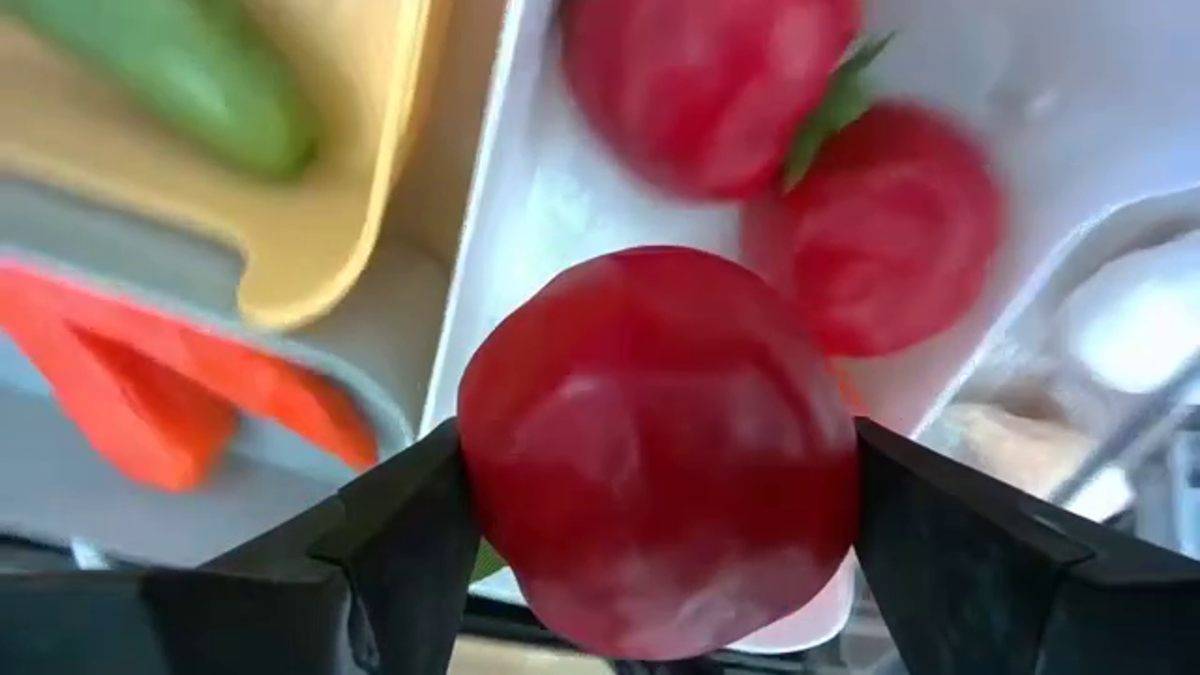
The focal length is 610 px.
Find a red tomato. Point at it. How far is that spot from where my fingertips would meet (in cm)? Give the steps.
Where the fingertips would meet: at (662, 450), depth ≈ 11.0 cm
Red tomato: at (660, 450), depth ≈ 8.0 cm
Ahead = object depth − fingertip depth = 8.0 − 11.0 = -3.0 cm
Right of the fingertips ≈ -0.3 cm
Down from the fingertips ≈ -0.5 cm
Total distance = √(ahead² + right² + down²) = √((-3.0)² + (-0.3)² + (-0.5)²) = 3.1 cm
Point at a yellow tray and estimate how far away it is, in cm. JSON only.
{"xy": [81, 139], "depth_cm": 16.1}
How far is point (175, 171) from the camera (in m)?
0.165
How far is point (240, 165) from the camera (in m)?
0.167
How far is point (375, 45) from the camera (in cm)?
17.4
